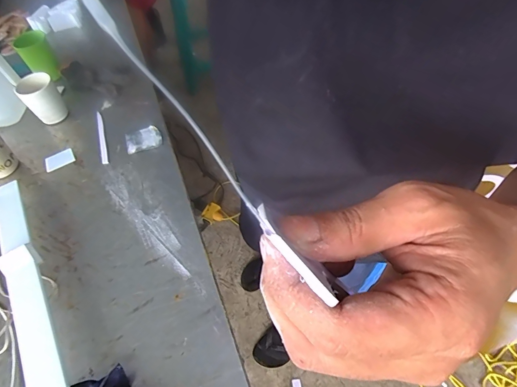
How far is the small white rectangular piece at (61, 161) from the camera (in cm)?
67.2
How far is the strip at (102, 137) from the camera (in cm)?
69.0
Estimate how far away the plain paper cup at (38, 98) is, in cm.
71.9
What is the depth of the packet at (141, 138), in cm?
67.3
